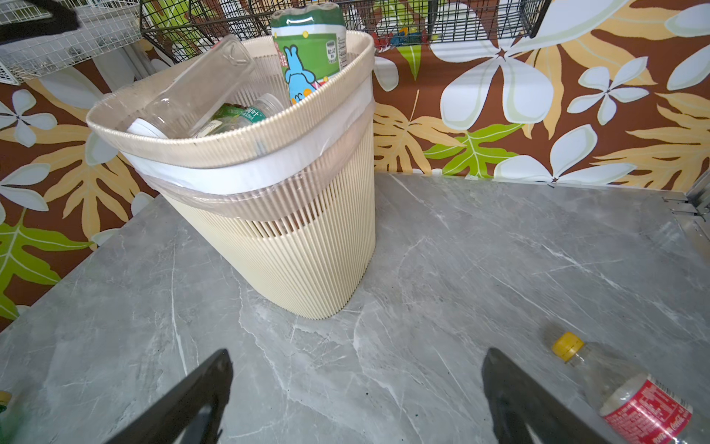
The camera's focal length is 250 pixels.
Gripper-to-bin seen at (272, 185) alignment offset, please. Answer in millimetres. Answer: 64 mm left / 25 mm up
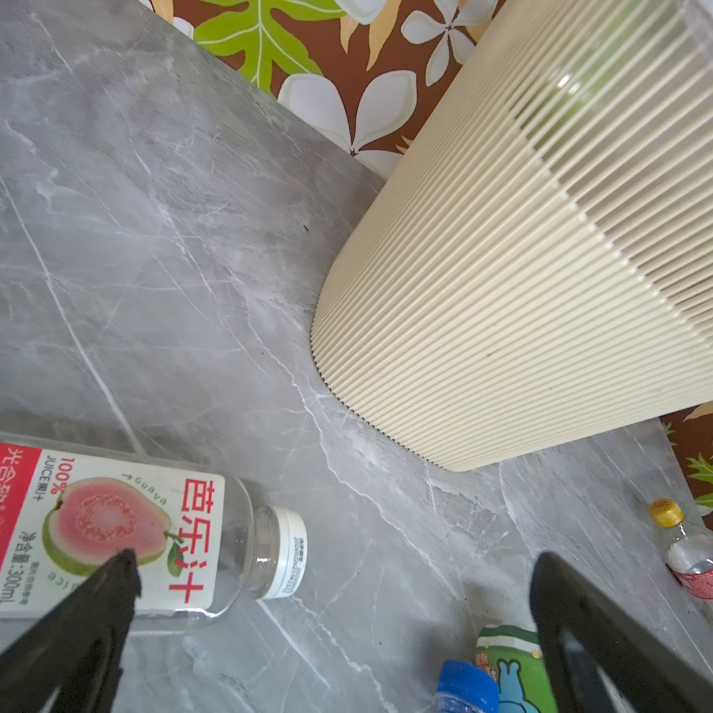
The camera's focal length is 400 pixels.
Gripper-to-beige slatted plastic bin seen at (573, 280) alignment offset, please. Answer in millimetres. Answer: 110 mm right / 33 mm up
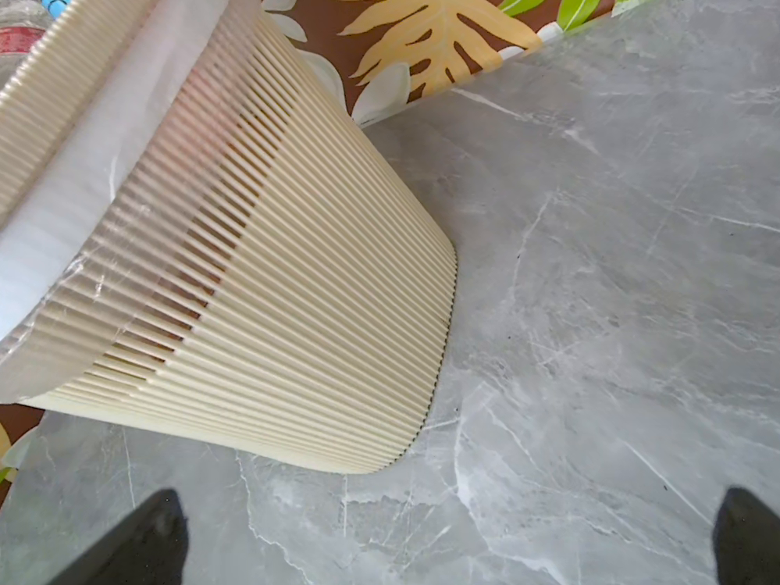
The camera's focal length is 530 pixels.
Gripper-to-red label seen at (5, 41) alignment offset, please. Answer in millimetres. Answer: 193 mm left / 51 mm up
